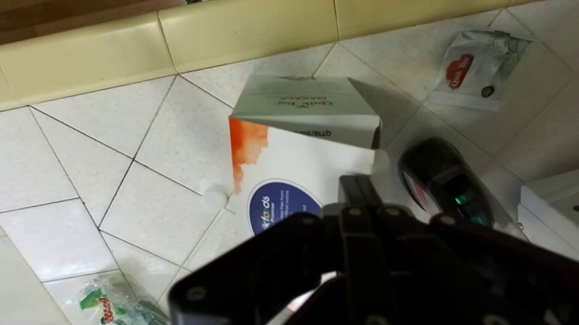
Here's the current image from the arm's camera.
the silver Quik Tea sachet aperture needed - 6.4 centimetres.
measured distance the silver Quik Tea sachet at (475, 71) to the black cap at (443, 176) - 11.1 centimetres.
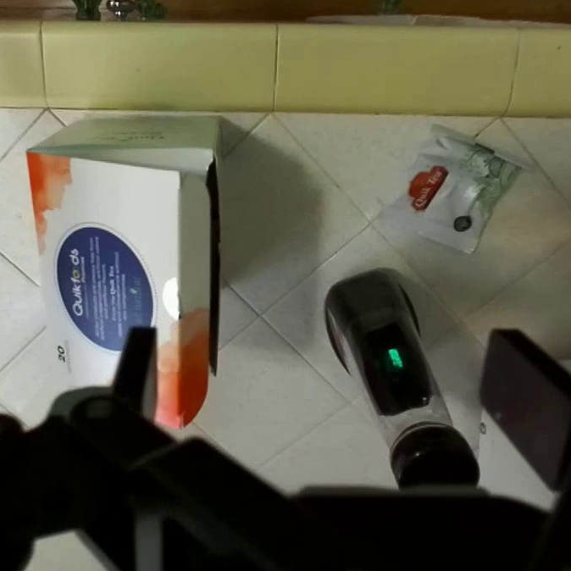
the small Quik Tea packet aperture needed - 6.6 centimetres.
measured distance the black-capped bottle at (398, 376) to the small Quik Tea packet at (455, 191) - 14.4 centimetres.
